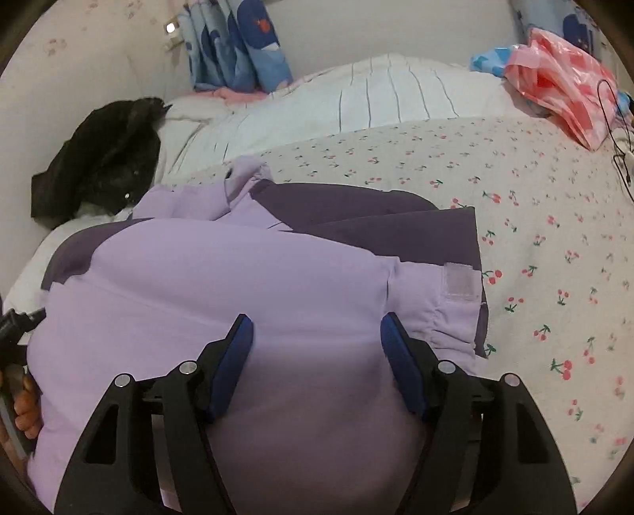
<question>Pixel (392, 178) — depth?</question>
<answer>246 mm</answer>
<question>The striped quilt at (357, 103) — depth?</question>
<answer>387 mm</answer>
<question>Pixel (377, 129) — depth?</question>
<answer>348 mm</answer>
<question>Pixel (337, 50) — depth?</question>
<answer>542 mm</answer>
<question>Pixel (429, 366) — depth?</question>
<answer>71 mm</answer>
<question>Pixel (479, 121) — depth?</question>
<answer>284 mm</answer>
